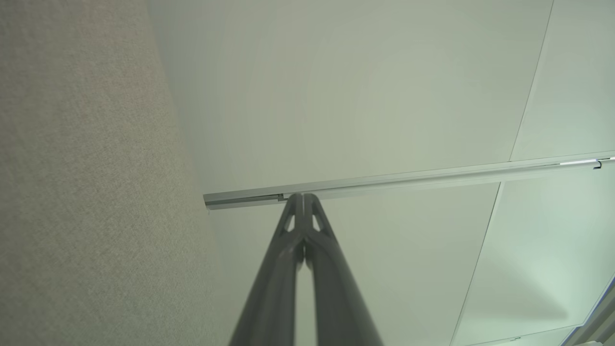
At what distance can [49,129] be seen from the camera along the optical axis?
0.447 ft

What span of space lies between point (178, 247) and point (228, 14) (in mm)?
544

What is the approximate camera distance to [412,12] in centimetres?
56.4

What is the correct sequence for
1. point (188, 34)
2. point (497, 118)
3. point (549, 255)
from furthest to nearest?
point (549, 255) → point (497, 118) → point (188, 34)

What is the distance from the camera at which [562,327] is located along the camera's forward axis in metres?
1.024

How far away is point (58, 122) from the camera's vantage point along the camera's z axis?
0.467 feet

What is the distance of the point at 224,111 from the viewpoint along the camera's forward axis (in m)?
0.627

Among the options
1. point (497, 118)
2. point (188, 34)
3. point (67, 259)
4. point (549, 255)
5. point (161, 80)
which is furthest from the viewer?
point (549, 255)

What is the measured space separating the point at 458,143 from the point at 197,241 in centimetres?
73.7

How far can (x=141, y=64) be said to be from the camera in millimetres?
240

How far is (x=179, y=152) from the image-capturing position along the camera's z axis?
1.002 feet

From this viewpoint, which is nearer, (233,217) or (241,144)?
(241,144)

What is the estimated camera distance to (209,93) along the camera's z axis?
1.985 feet

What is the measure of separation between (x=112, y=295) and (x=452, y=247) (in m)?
0.926

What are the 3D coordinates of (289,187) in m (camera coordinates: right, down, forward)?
(-0.056, 0.014, 0.731)

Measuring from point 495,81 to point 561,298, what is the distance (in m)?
1.032

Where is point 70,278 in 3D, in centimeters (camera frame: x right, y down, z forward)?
(-15.0, 6.0, 13.9)

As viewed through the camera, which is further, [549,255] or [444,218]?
[549,255]

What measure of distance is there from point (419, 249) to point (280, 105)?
2.182 ft

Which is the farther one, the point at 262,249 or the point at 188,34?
the point at 262,249

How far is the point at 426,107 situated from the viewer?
2.123 feet

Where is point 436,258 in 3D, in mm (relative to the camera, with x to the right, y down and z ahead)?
(460, 269, 826)

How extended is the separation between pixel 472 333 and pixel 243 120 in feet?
4.233
